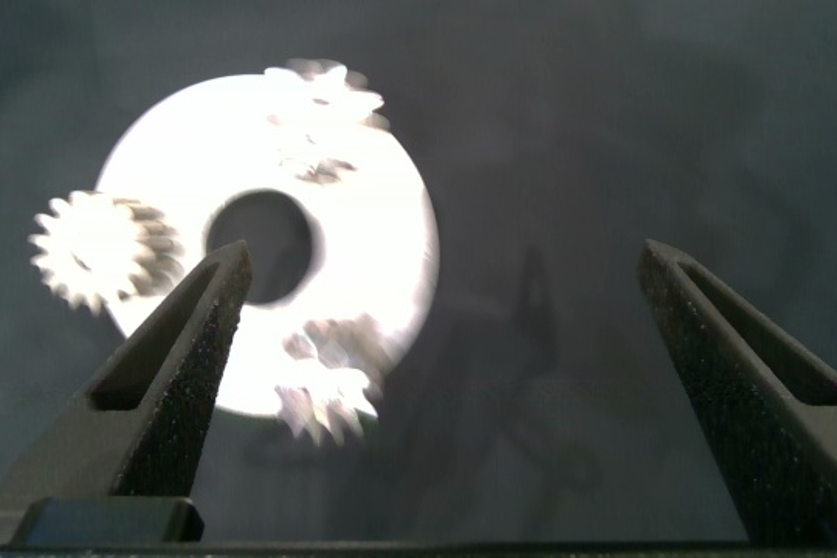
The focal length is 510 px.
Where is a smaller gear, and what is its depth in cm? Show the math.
Location: (106, 261)
Edge pixels: (86, 193), (118, 300)
Apparent size = √((118 − 86)² + (300 − 193)²) = 112 px
Actual size ≈ 3.9 cm
Distance from the camera = focal length × actual size ÷ apparent size = 510 × 3.9 ÷ 112 = 17.8 cm
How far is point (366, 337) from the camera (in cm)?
21.1
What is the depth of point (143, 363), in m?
0.088
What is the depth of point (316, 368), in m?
0.187
